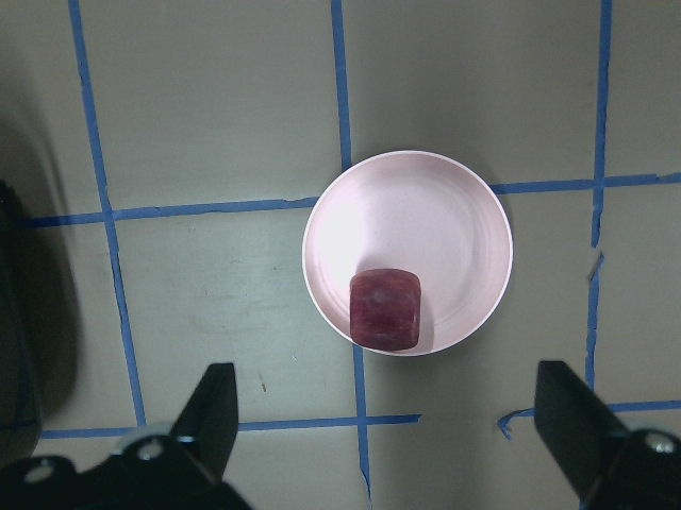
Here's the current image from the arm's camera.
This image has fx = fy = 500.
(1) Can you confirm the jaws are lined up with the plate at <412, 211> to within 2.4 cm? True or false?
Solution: false
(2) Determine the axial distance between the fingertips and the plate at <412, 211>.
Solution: 33.0 cm
